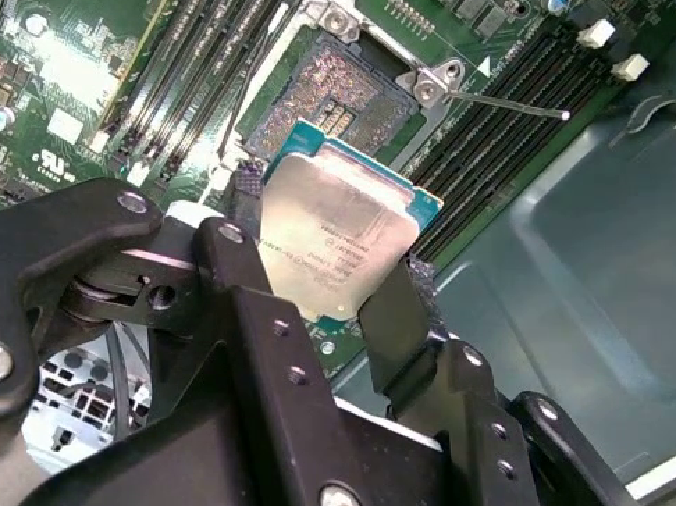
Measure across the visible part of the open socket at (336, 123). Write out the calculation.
Actual size ~ 4.9 cm
Endpoints: (286, 84), (376, 155)
Size in pixels = sqrt((376 - 286)**2 + (155 - 84)**2) = 115 px
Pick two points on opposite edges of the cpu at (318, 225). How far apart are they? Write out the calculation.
Actual size ~ 4.2 cm
Endpoints: (261, 191), (391, 269)
Size in pixels = sqrt((391 - 261)**2 + (269 - 191)**2) = 152 px
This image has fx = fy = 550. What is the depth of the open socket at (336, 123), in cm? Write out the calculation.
Distance from the camera = focal length * actual size / size in pixels = 550 * 4.9 / 115 = 23.4 cm
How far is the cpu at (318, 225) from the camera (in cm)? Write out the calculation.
Distance from the camera = focal length * actual size / size in pixels = 550 * 4.2 / 152 = 15.2 cm
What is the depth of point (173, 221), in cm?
11.6
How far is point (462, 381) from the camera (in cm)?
11.0
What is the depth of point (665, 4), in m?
0.211
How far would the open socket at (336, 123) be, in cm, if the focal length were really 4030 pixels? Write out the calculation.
Distance from the camera = focal length * actual size / size in pixels = 4030 * 4.9 / 115 = 171.7 cm
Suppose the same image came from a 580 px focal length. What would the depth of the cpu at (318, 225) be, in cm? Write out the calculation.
Distance from the camera = focal length * actual size / size in pixels = 580 * 4.2 / 152 = 16.0 cm
